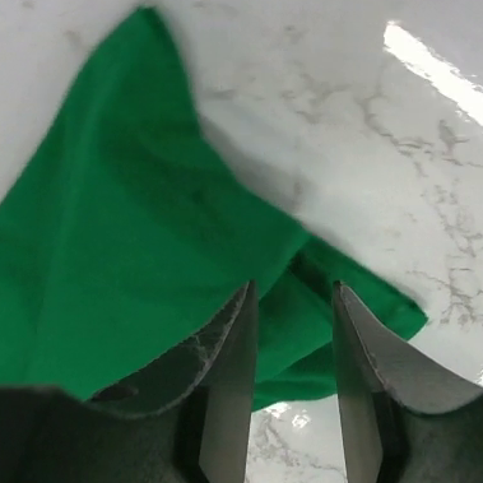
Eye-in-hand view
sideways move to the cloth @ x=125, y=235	0.06 meters to the left
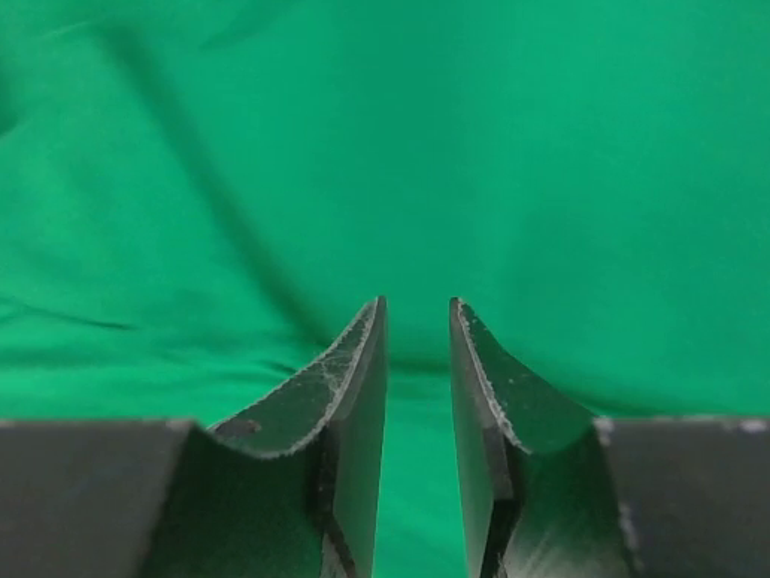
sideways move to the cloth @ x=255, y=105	0.07 meters to the left
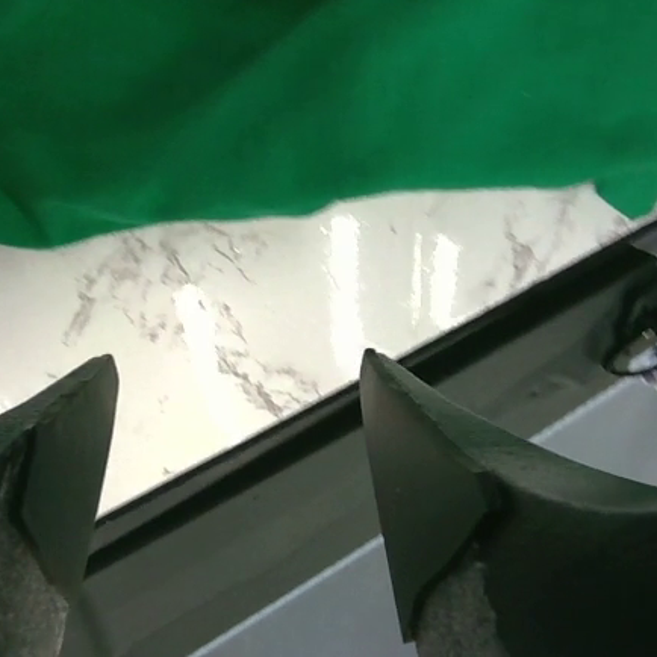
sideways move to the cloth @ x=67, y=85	0.04 meters to the left
